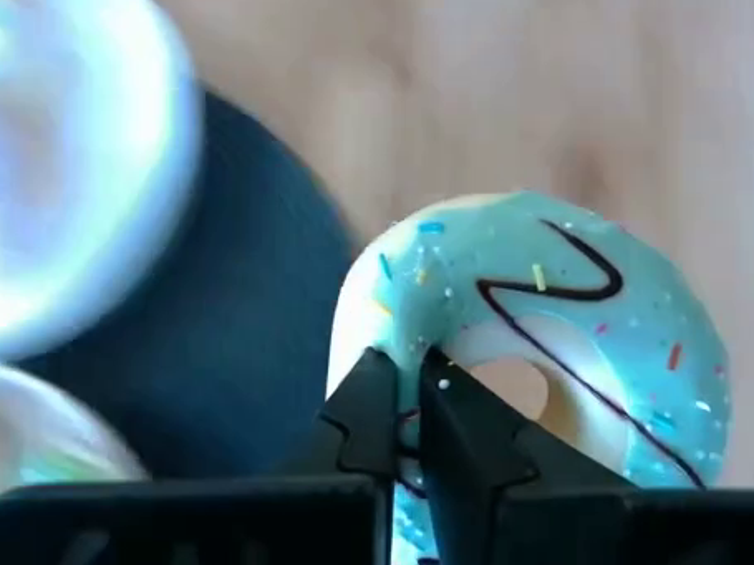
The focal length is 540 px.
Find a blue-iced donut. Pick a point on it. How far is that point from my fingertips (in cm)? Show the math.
Where the fingertips would meet: at (418, 379), depth ~ 11.0 cm
Blue-iced donut: at (506, 277), depth ~ 10.6 cm
Ahead = object depth - fingertip depth = 10.6 - 11.0 = -0.4 cm
Right of the fingertips ~ 1.7 cm
Down from the fingertips ~ -2.1 cm
Distance = sqrt(ahead**2 + right**2 + down**2) = sqrt((-0.4)**2 + 1.7**2 + (-2.1)**2) = 2.7 cm
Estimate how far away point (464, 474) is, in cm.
7.0
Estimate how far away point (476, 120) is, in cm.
21.1
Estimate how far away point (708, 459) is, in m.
0.107
